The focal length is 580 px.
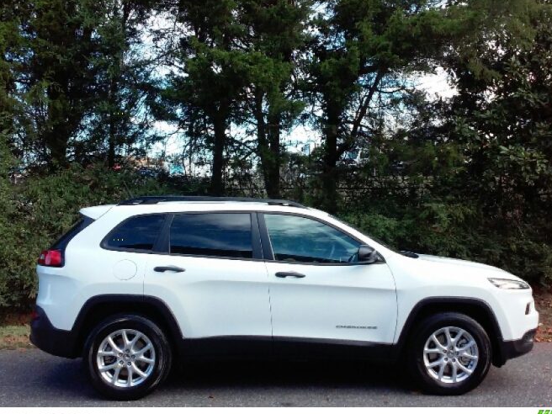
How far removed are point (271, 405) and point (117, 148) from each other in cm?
692

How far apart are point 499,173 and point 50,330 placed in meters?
7.62

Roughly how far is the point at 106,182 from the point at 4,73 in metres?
2.47

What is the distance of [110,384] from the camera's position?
5.00 m

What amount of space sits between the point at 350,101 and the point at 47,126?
5.39m

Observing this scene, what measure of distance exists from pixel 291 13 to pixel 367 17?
4.32 ft

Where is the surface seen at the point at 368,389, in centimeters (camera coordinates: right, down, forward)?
(86, 170, 541)

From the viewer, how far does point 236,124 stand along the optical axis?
10.2m

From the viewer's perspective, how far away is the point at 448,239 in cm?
969

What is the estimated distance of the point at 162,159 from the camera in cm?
1072

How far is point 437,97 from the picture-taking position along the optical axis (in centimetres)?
1051

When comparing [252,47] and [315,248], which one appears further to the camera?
[252,47]

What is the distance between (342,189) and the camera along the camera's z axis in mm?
10344

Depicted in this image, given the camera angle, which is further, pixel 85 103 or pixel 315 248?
pixel 85 103

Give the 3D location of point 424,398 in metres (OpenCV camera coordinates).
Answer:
(1.31, 1.69, 5.13)

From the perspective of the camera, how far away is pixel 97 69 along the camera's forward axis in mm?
10445

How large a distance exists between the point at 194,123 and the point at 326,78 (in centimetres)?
249

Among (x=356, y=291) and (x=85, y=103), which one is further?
(x=85, y=103)

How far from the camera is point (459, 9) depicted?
9.29 m

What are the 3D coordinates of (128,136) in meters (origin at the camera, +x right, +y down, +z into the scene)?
(-2.72, -1.29, 10.65)

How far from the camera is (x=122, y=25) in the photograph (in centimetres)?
1024
